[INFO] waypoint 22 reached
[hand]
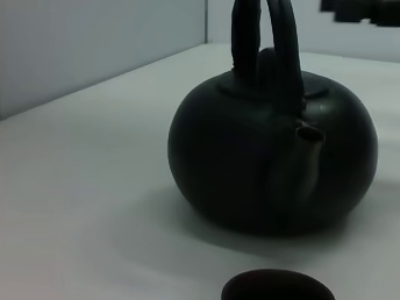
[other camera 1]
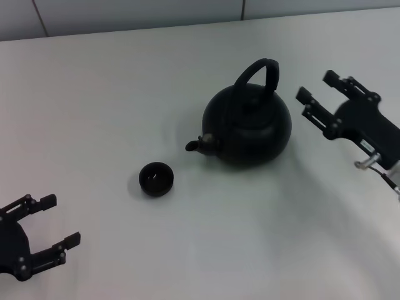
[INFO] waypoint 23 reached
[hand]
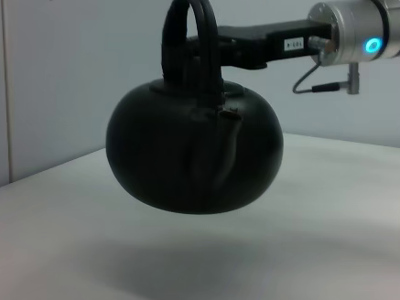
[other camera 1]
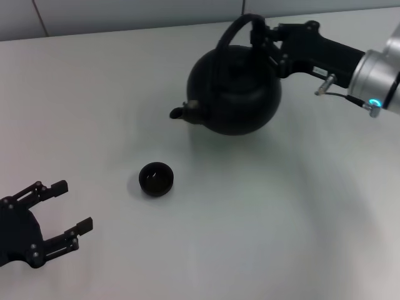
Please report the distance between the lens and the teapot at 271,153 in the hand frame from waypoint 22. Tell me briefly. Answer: Roughly 39.1 centimetres.
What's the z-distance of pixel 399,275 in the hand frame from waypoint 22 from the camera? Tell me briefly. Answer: Estimated at 39.7 centimetres.
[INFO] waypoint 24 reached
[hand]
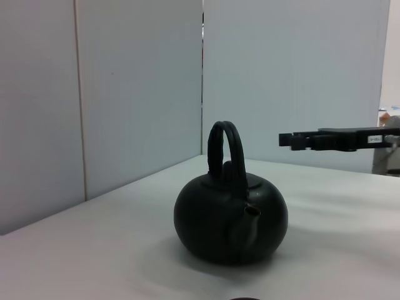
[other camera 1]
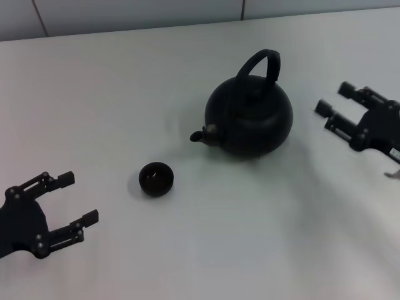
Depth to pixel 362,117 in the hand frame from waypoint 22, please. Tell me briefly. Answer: About 42.6 centimetres.
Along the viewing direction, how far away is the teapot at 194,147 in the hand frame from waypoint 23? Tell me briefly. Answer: About 34.7 centimetres.
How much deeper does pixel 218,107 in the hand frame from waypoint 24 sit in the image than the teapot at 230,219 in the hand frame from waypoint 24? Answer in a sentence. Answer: I'd say 55.9 centimetres.
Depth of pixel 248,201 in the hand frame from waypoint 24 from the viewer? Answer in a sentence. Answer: Its depth is about 38.1 centimetres.
